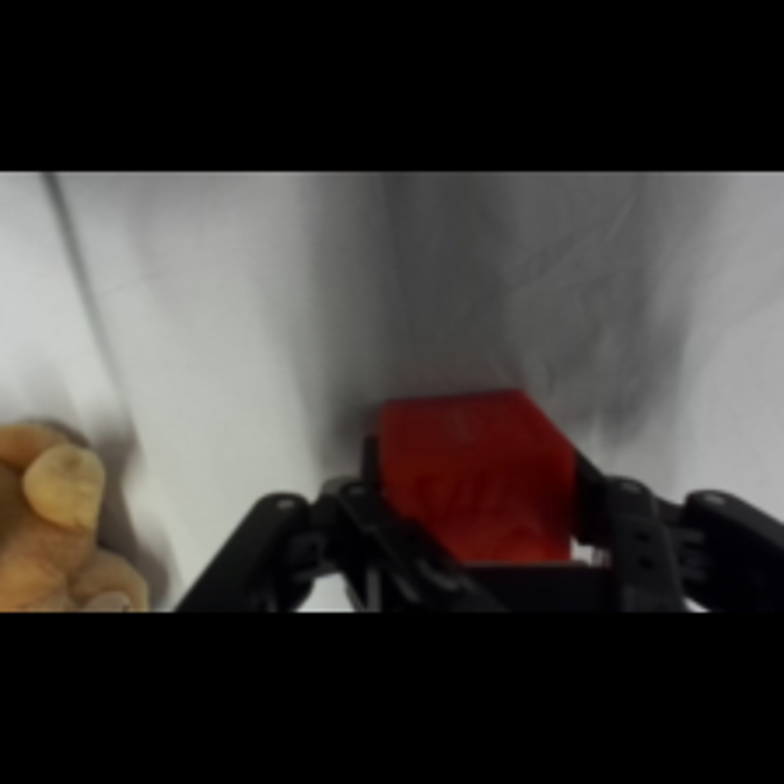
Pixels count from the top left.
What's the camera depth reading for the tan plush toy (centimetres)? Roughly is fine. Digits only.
15
